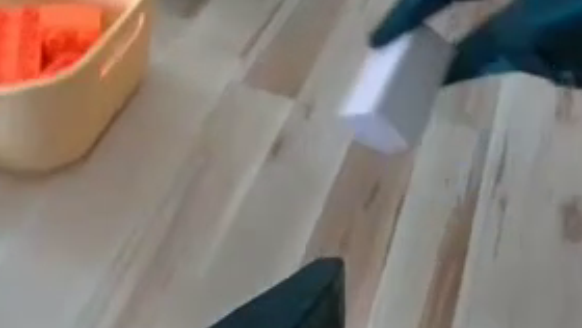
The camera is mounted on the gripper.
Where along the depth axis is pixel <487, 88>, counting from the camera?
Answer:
0.486 m
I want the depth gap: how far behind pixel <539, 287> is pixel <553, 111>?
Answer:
0.106 m
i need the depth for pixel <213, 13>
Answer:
0.505 m
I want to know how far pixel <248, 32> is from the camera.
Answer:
0.496 m
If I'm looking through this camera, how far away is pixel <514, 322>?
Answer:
0.356 m
